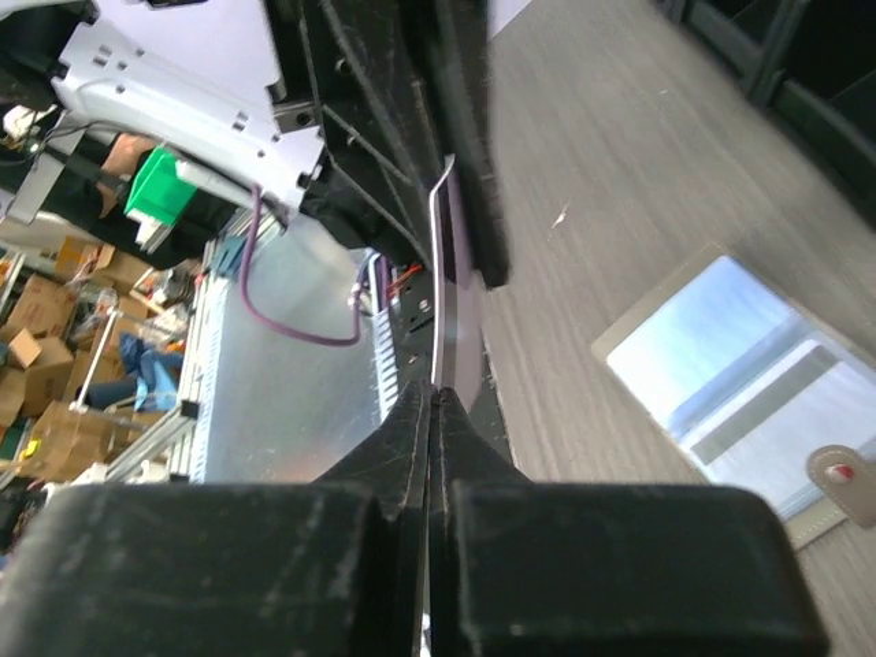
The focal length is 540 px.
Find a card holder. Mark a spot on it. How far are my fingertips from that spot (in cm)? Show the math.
Where the fingertips would meet: at (429, 392), depth ≈ 14.9 cm
Card holder: at (743, 379), depth ≈ 29.1 cm
Forward = object depth - fingertip depth = 29.1 - 14.9 = 14.2 cm
Right of the fingertips ≈ 16.9 cm
Down from the fingertips ≈ 1.0 cm
Straight-line distance = √(forward² + right² + down²) = √(14.2² + 16.9² + 1.0²) = 22.1 cm
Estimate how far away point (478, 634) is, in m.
0.029
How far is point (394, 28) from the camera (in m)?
0.143
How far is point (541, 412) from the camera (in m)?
0.388
